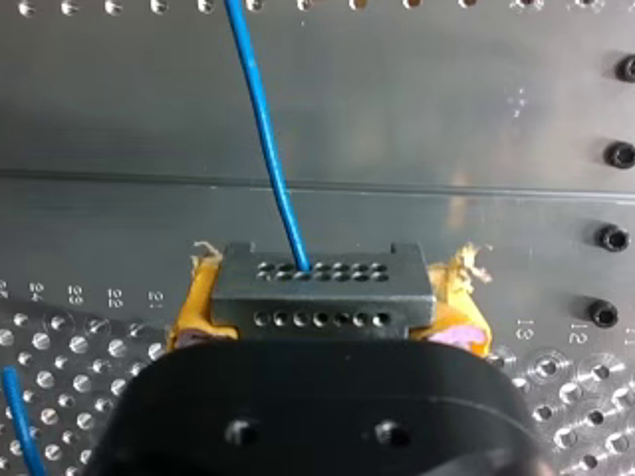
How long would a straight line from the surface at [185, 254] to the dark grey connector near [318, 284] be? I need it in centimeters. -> Approximately 16 centimeters.
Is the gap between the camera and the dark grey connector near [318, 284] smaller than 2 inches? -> No.
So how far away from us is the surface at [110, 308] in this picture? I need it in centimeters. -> Approximately 28 centimeters.
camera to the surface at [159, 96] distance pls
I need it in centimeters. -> Approximately 25 centimeters.
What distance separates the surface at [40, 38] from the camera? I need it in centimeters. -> Approximately 26 centimeters.
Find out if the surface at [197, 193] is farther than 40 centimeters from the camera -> No.
